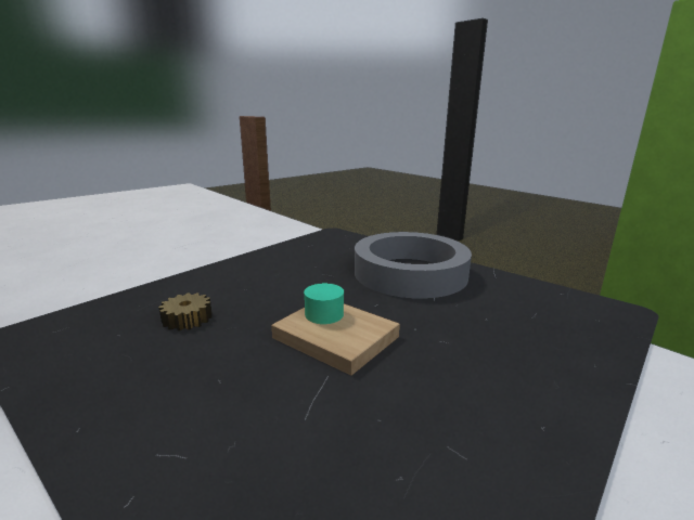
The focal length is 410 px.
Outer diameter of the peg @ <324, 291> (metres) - 0.026 m
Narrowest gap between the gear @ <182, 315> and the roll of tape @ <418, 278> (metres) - 0.124 m
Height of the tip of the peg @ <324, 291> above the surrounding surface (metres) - 0.017 m
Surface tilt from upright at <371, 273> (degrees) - 0°
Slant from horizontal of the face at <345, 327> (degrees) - 0°
